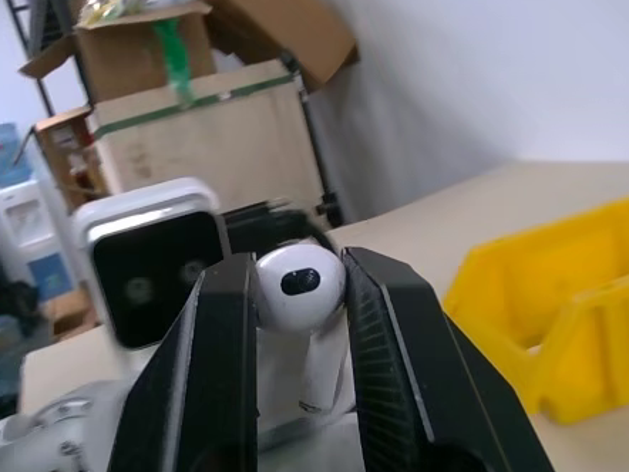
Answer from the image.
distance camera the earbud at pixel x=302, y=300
I'd say 0.097 m.
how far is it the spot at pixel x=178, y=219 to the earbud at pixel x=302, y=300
Looks like 0.074 m.
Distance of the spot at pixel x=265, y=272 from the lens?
Somewhere near 0.097 m.
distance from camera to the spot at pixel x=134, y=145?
Roughly 0.985 m.
